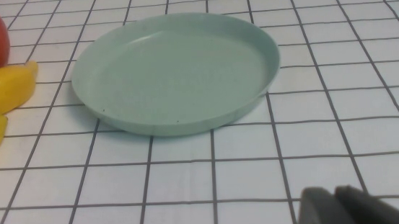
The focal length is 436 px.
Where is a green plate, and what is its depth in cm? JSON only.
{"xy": [175, 69], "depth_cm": 43.0}
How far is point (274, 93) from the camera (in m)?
0.392
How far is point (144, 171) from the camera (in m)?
0.330
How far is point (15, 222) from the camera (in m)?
0.306
